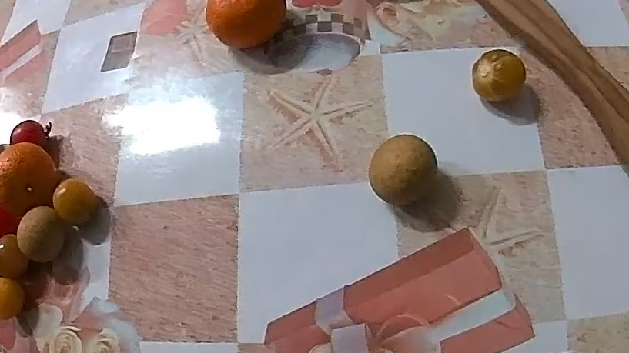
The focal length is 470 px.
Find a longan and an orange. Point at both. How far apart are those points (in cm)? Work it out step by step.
Longan: pixel (402, 168), depth ≈ 17.3 cm
Orange: pixel (23, 175), depth ≈ 19.1 cm
Offset in the image plane ≈ 17.6 cm
Depth offset = 19.1 - 17.3 = 1.8 cm
Straight-line distance = √(offset in the image plane² + depth offset²) = √(17.6² + 1.8²) = 17.7 cm
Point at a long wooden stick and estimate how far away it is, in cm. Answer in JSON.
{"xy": [554, 47], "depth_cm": 18.9}
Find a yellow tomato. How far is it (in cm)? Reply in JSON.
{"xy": [498, 75], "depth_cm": 18.2}
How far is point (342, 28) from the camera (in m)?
0.218
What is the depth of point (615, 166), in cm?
18.4
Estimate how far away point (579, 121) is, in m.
0.191
